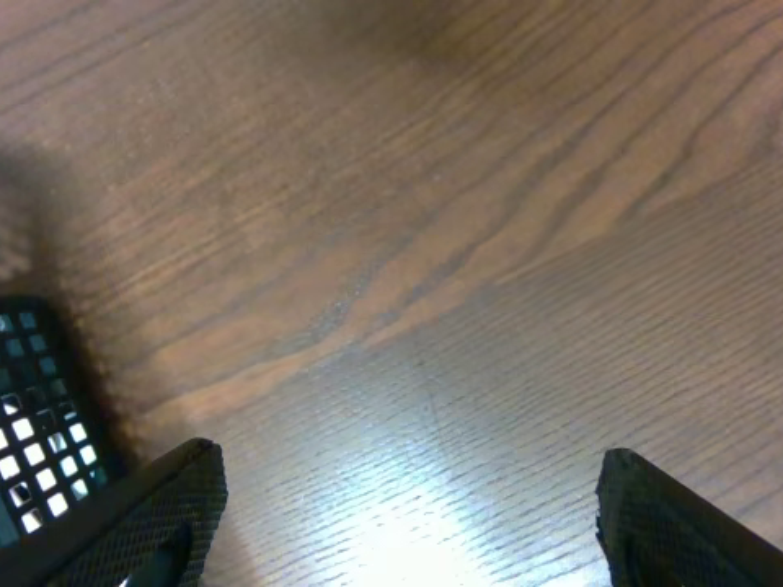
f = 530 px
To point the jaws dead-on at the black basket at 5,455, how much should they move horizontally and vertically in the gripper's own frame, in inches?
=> left 6.5, down 3.1
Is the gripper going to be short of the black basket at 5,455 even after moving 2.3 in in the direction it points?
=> yes
